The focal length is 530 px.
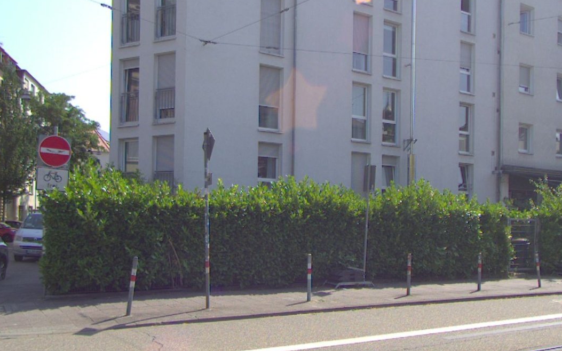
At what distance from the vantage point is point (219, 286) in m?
11.2

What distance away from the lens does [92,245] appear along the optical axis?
32.3 ft

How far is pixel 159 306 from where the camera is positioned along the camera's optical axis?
8.58 meters

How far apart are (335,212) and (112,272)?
5633 millimetres

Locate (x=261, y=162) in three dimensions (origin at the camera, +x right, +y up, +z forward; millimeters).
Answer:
(-851, 488, 22364)

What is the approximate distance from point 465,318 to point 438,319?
1.49 ft

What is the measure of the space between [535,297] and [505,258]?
5.46 m

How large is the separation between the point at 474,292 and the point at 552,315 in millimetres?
3105

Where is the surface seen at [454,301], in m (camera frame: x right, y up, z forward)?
(3.47, -2.45, 10.59)

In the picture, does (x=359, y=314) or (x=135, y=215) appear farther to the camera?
(x=135, y=215)

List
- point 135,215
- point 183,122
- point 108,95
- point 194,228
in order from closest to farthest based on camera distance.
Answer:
point 135,215 → point 194,228 → point 183,122 → point 108,95

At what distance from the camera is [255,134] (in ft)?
61.8

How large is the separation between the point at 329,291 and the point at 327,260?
1.74m

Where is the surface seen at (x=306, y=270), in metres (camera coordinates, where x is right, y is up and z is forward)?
(0.49, -1.82, 10.37)

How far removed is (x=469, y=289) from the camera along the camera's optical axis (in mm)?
12267

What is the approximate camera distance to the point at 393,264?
14.0 meters

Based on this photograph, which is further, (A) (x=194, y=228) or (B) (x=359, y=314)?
(A) (x=194, y=228)

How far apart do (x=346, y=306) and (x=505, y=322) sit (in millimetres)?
2750

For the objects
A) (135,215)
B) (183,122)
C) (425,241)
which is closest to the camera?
(135,215)

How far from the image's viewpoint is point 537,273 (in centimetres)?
1660

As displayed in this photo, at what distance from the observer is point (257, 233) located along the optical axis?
11.8 metres

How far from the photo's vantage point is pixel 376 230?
13.8 metres

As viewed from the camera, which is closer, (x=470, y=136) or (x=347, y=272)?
(x=347, y=272)
